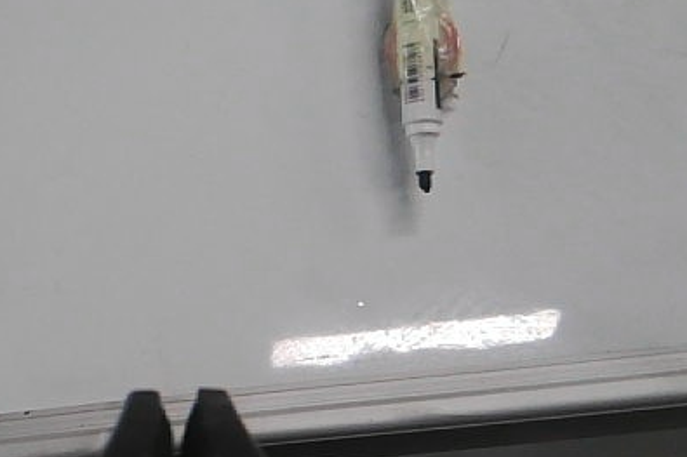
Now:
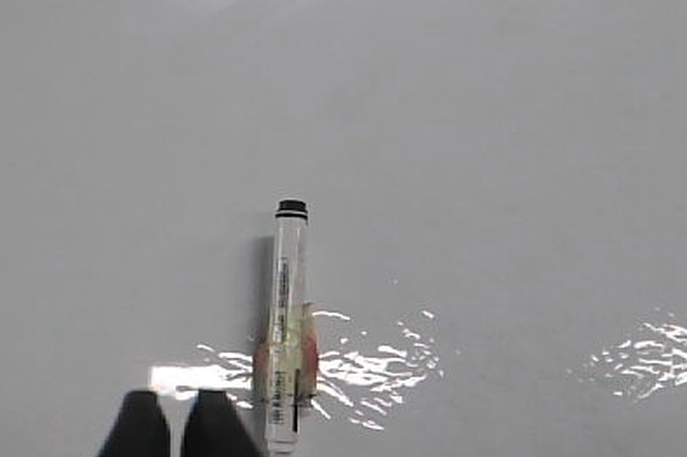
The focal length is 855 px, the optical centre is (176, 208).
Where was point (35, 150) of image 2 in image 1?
out of view
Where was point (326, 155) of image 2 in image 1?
out of view
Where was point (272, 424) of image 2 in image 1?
[409, 104]
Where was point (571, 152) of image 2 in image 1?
out of view
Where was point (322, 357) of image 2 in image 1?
[462, 38]
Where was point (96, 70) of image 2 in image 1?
out of view
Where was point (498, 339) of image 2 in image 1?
[682, 5]
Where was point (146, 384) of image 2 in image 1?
[256, 93]
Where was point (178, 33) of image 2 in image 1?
out of view
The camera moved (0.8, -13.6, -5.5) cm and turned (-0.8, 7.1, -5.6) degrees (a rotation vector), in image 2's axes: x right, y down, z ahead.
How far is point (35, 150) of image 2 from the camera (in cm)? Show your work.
Match in image 1: out of view, so can't triangulate
Depth by eye ≈ 43.0 cm
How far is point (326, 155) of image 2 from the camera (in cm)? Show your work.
Match in image 1: out of view, so can't triangulate
Depth by eye ≈ 44.5 cm
